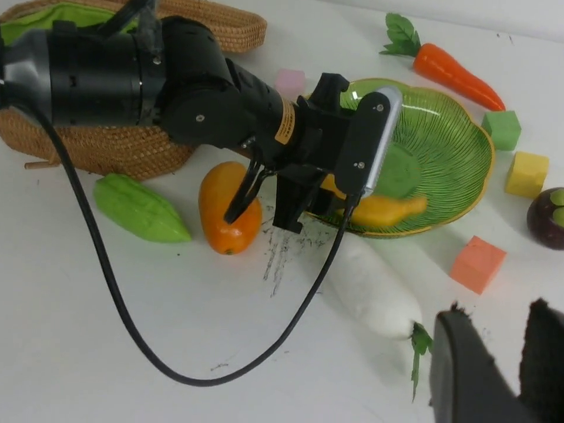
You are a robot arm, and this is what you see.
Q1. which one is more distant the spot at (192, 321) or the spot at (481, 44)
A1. The spot at (481, 44).

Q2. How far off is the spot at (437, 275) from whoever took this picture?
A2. Around 54.1 centimetres.

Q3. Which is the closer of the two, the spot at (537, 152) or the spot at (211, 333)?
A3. The spot at (211, 333).

